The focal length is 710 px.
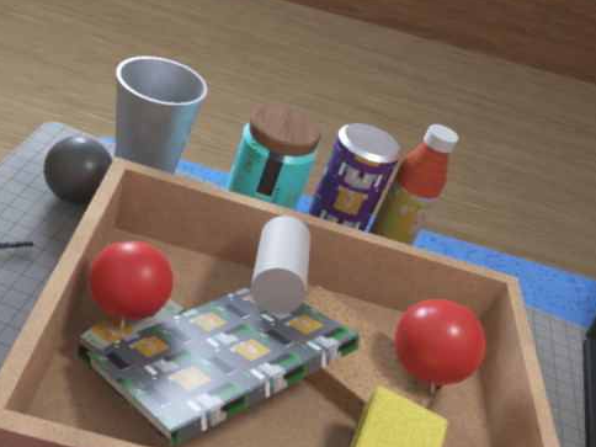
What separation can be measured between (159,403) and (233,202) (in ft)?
0.758

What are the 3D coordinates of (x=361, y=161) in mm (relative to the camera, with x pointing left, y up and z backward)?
(-62, 60, -704)

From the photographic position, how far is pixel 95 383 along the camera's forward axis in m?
0.544

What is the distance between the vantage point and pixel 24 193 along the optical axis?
68.8 cm

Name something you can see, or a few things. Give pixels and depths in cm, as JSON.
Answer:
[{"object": "book", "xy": [217, 361], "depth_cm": 52.2}, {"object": "ball", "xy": [76, 169], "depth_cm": 65.6}, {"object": "bottle", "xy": [415, 187], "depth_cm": 72.0}, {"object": "can", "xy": [355, 176], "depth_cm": 71.5}]

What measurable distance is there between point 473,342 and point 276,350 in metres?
0.162

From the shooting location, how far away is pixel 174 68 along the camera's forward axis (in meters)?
0.744

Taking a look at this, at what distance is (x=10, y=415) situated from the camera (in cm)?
42.2

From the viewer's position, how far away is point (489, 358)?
674mm

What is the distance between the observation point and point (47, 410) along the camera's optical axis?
0.513 m

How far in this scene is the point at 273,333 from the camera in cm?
55.7

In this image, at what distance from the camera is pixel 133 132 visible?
70.2 centimetres

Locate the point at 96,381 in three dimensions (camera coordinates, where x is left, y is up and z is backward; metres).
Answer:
(0.156, -0.122, -0.546)

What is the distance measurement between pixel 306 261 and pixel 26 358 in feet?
0.782

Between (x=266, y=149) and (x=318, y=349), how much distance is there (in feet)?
0.751
